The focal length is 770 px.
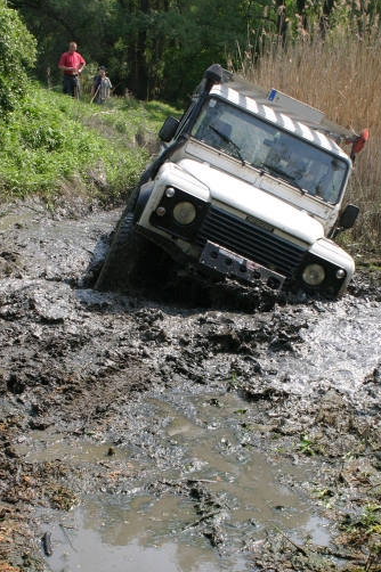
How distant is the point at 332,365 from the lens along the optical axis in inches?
220

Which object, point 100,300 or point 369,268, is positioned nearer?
point 100,300

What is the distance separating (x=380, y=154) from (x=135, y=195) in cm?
373

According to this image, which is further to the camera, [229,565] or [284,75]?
[284,75]

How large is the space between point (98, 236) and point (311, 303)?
326 centimetres

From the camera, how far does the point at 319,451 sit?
4228 millimetres

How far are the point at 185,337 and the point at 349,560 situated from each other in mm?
2606

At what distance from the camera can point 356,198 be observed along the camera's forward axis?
31.0 ft

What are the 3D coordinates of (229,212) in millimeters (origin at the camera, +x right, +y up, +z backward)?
(303, 565, -6002)

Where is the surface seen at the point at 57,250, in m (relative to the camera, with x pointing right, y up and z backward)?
(-1.33, 0.36, -7.77)

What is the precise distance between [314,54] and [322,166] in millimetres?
4361

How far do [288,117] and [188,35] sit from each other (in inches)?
789

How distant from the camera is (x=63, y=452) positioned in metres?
3.85

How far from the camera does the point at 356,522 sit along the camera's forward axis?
3536mm

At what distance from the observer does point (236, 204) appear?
19.7 ft

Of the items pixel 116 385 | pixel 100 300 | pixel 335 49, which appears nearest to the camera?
pixel 116 385

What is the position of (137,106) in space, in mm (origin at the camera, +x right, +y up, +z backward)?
(-1508, 5089, -22217)

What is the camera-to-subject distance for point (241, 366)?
5322mm

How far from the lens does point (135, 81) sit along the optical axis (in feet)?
91.3

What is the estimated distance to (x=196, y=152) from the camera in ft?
22.4

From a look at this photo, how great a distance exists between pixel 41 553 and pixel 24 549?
0.07 m

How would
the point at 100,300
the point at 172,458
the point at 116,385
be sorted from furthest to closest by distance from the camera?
the point at 100,300 > the point at 116,385 > the point at 172,458

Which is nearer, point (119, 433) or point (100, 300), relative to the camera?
point (119, 433)
